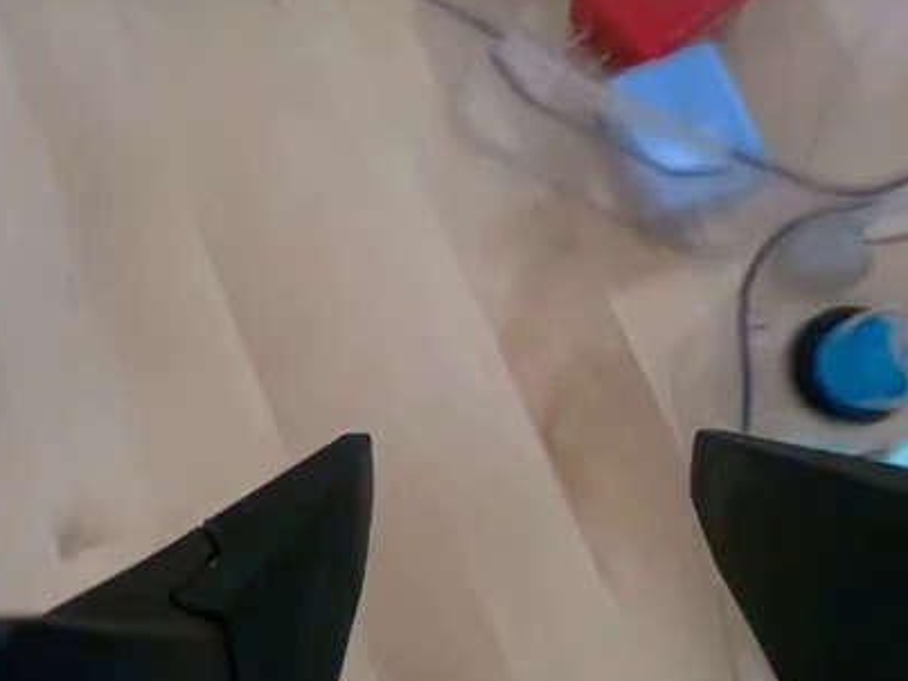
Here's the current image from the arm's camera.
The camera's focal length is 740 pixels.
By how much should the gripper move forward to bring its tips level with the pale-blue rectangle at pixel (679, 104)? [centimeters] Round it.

19 centimeters or so.

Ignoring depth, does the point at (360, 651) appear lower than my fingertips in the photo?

Yes.

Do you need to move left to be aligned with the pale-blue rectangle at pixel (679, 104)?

No.

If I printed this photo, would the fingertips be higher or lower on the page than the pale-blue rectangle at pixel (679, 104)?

In the photo, the fingertips appear lower than the pale-blue rectangle at pixel (679, 104).

